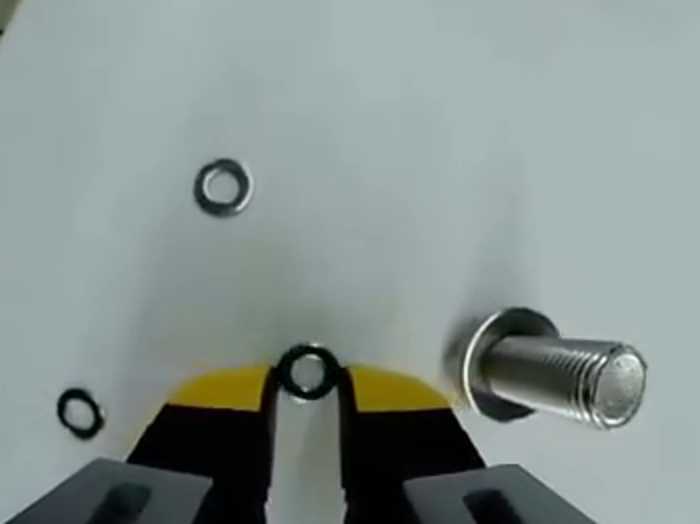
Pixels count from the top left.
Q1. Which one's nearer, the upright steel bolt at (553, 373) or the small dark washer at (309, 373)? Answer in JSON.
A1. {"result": "upright steel bolt"}

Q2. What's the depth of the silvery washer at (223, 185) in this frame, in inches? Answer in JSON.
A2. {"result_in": 5.3}

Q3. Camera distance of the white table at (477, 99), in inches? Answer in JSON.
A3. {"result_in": 5.9}

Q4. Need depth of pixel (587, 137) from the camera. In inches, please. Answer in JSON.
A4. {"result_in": 6.1}

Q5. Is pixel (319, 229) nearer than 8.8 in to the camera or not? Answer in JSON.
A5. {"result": true}

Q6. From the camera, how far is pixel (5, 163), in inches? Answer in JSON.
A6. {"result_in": 4.8}

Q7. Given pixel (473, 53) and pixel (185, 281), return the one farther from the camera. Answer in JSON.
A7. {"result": "pixel (473, 53)"}

